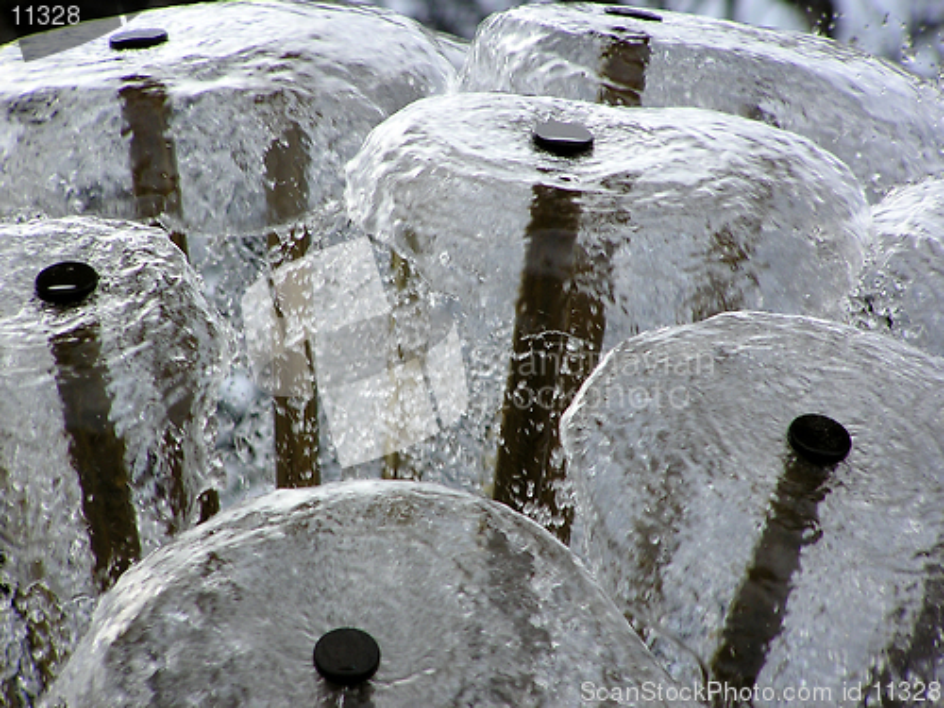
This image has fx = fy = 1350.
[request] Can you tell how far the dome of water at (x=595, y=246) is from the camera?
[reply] 129.5 cm
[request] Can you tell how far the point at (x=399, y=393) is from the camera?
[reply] 156.0 cm
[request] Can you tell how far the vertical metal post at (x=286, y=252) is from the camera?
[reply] 159.4 cm
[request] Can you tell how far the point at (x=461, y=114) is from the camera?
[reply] 143.9 cm
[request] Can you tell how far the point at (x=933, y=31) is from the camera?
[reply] 216.4 cm
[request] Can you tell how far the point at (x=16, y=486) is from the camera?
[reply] 123.4 cm
